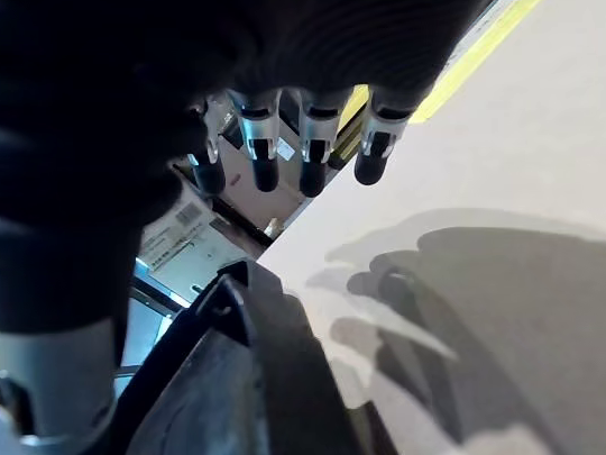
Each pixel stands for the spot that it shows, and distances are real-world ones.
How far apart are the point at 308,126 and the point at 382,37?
59mm

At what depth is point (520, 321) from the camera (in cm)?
10.2

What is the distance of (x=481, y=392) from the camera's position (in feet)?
0.31

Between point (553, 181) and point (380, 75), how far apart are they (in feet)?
0.27

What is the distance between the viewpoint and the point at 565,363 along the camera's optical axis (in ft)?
0.29

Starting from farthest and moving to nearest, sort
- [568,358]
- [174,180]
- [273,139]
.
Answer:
[273,139], [568,358], [174,180]

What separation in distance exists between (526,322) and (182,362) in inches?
3.58

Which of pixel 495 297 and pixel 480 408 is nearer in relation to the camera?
pixel 480 408

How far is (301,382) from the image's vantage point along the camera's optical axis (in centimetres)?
6.0

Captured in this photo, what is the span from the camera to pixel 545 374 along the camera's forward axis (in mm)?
88

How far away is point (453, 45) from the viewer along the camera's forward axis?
0.08m

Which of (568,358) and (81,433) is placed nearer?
(81,433)

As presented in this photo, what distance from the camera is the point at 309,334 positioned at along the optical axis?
0.08 meters

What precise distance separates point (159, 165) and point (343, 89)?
5.1 centimetres

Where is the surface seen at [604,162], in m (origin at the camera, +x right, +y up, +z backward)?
(0.091, 0.020, -0.117)

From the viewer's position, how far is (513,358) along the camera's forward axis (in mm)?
97

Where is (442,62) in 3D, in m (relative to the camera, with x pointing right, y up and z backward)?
(0.031, 0.037, -0.084)

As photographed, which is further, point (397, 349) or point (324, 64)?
point (397, 349)

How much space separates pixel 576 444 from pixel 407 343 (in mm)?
55

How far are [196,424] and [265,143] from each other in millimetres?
108

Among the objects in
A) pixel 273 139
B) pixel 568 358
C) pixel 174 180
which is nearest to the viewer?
pixel 174 180

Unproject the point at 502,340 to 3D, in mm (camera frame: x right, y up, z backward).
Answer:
(55, -31, -102)

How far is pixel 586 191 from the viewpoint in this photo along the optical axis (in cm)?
11.5
